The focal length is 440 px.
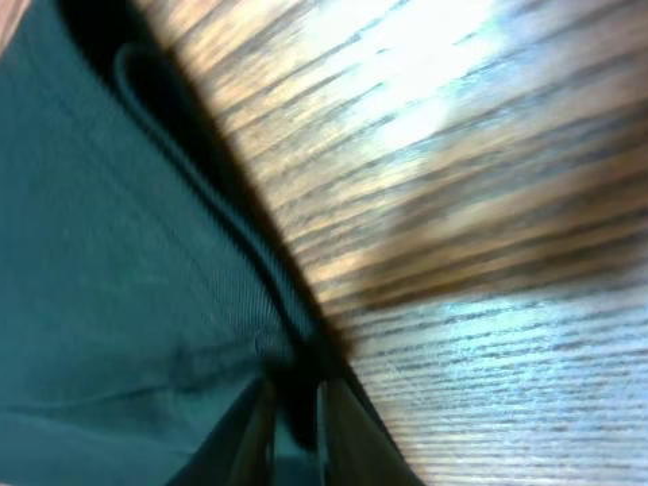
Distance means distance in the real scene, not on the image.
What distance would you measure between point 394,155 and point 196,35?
0.161 ft

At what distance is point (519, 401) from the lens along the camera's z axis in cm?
10.2

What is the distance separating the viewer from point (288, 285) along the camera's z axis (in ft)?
0.362

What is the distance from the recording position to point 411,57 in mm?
76

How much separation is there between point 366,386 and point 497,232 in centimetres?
5.8

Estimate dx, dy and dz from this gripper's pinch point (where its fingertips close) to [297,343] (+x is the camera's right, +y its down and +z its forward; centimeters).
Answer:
(0.0, -0.8, 1.9)

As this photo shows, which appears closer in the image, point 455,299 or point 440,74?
point 440,74

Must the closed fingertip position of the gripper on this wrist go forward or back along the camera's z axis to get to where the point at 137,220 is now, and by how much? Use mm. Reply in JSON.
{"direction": "forward", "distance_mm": 23}

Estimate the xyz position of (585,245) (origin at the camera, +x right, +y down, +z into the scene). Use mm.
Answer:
(46, 0, 80)

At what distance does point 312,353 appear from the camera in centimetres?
11.4

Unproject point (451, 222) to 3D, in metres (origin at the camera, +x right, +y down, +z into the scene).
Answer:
(0.025, -0.004, 0.088)

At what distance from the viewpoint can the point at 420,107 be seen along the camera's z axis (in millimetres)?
80

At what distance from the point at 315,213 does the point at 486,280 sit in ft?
0.127

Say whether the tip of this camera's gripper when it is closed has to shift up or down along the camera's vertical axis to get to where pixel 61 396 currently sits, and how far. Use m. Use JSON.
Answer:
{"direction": "down", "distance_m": 0.035}

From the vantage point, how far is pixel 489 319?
3.74 inches

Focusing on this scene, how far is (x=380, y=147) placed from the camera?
8.6 cm

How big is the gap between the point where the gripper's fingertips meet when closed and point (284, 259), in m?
0.034

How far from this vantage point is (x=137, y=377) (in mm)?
154

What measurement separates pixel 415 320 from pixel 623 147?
0.053 meters

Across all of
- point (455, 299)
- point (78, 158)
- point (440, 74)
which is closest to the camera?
point (440, 74)

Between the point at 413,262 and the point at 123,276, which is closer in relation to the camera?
the point at 413,262

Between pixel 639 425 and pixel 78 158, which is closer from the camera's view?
pixel 639 425

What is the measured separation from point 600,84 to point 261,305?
0.274 ft

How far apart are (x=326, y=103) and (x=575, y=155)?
45 mm

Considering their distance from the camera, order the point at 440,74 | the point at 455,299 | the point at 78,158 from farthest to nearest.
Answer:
the point at 78,158, the point at 455,299, the point at 440,74

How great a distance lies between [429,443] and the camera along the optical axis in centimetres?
12.1

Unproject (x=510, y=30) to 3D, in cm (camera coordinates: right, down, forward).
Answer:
(2.9, -3.3, 6.9)
